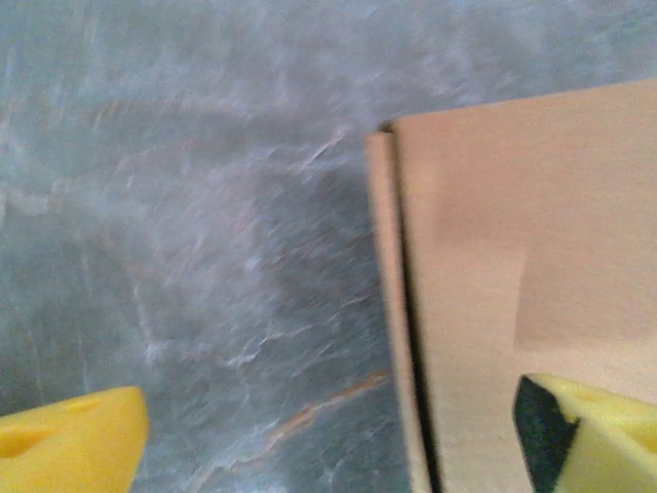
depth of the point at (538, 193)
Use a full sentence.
Along the camera's viewing axis, the point at (538, 193) is 4.2 inches out.
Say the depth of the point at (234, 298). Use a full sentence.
The estimated depth of the point at (234, 298) from the camera is 5.1 inches.
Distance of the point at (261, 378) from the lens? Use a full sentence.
The image puts the point at (261, 378) at a depth of 5.2 inches.
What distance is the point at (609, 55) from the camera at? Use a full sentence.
Seen from the camera, the point at (609, 55) lies at a depth of 10.9 inches.
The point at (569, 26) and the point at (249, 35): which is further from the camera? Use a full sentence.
Of the point at (569, 26) and the point at (249, 35), the camera is farther from the point at (569, 26).
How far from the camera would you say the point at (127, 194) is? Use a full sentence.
The camera sees the point at (127, 194) at a depth of 4.5 inches.
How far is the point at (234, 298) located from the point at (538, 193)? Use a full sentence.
The distance of the point at (234, 298) from the point at (538, 193) is about 3.7 inches.
